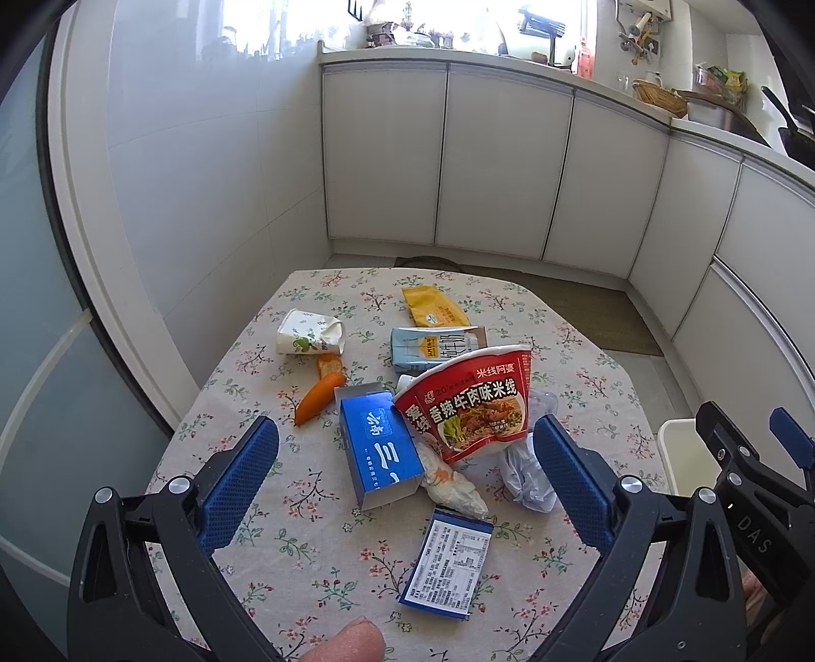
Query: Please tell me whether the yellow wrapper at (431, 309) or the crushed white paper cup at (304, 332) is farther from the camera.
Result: The yellow wrapper.
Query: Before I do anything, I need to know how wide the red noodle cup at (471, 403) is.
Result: 11.8 centimeters.
